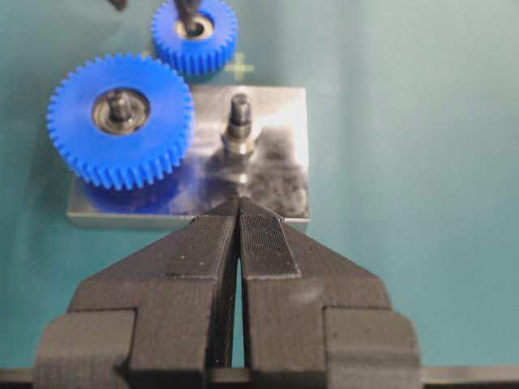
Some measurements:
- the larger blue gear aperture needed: 79mm.
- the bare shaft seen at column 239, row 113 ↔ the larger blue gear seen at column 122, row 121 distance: 65mm.
